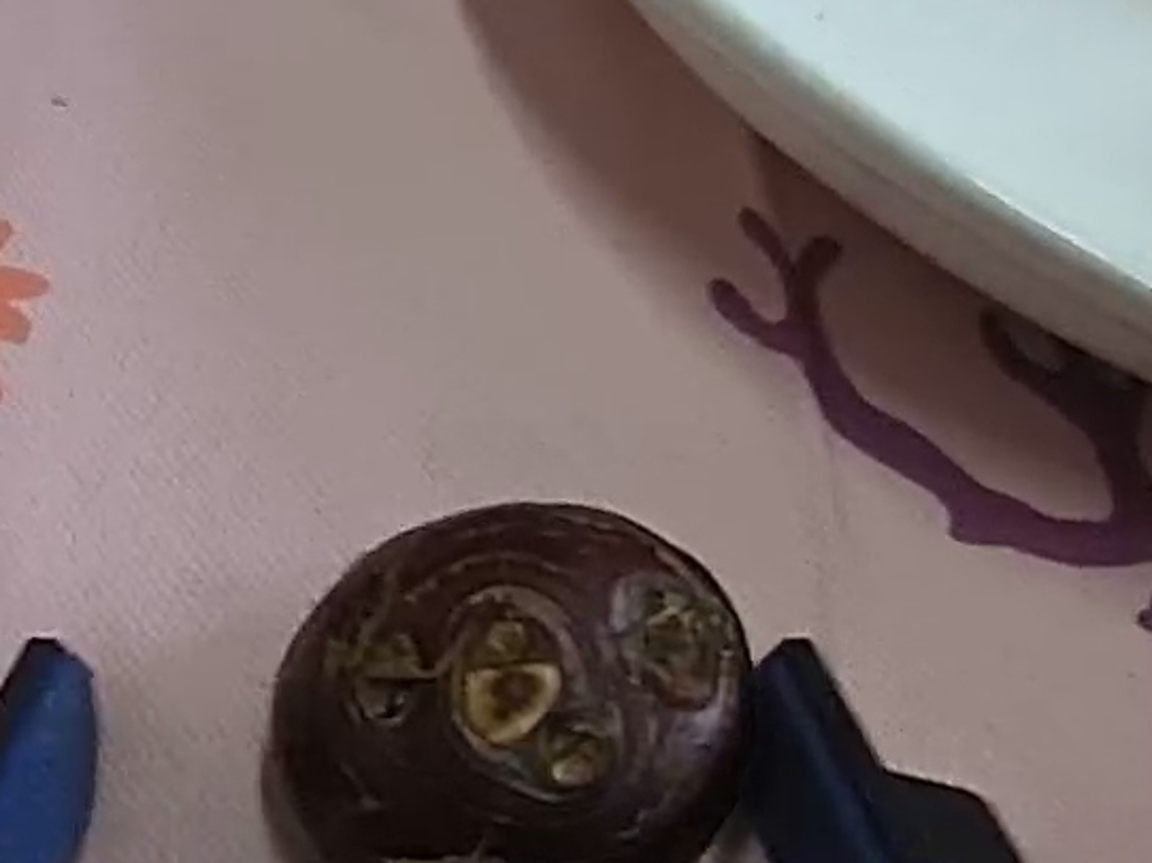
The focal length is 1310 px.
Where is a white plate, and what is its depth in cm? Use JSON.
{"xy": [1008, 39], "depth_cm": 18.7}
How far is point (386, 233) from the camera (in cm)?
16.2
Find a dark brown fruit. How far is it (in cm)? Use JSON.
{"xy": [512, 704], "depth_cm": 10.2}
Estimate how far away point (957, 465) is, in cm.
14.4
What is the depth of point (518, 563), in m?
0.110
